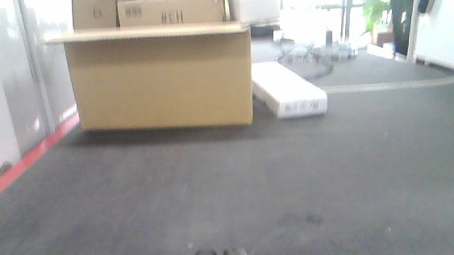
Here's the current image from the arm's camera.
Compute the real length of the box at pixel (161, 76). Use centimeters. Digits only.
44.6
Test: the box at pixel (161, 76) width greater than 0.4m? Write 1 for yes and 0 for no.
0
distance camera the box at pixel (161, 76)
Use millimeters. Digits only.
997
